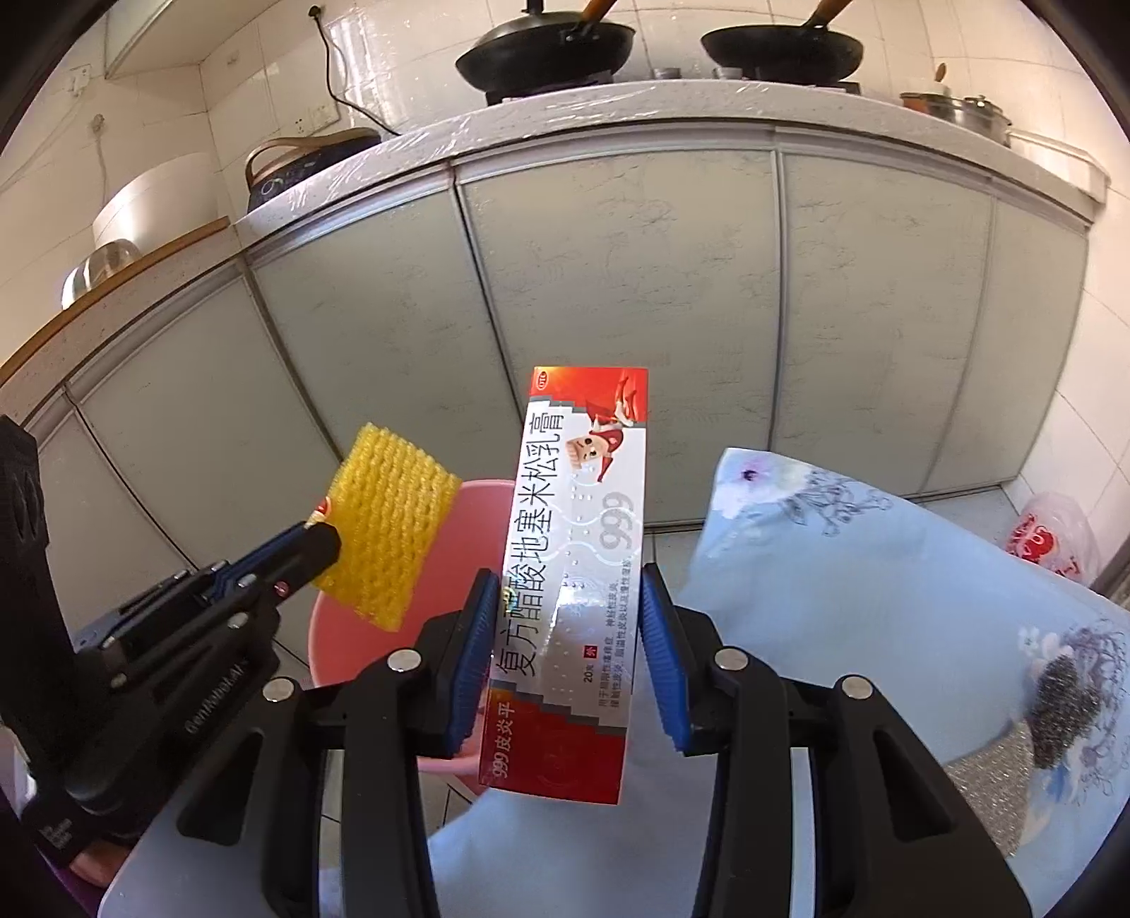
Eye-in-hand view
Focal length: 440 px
Prompt: Tell me how wide the red-and-white ointment box is. I need it in inches. Answer in JSON.
Response: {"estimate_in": 1.5}

Prompt: Find the depth of the light blue floral cloth. I need it in inches. Answer in JSON.
Response: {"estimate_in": 8.7}

Prompt: Range to the red-and-white ointment box, in inches? Answer in JSON.
Response: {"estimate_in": 4.6}

